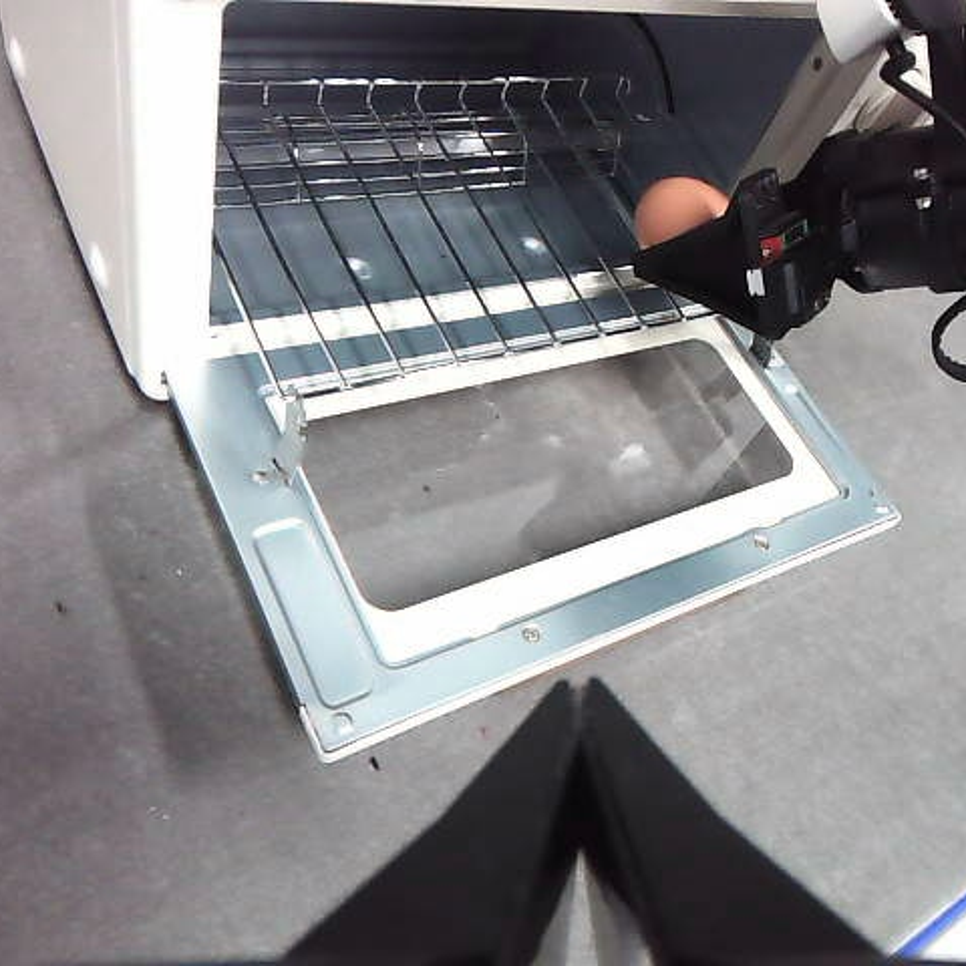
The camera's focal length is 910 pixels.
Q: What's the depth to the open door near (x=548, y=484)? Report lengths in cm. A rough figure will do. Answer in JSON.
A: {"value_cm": 44}
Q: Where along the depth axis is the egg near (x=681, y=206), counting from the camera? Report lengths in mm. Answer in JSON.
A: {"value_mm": 434}
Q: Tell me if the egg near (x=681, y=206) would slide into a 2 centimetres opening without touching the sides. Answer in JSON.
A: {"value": false}
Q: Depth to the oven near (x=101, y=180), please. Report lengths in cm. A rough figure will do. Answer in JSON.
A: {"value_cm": 31}
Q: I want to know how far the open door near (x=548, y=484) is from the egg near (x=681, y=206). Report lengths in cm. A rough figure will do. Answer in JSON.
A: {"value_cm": 15}
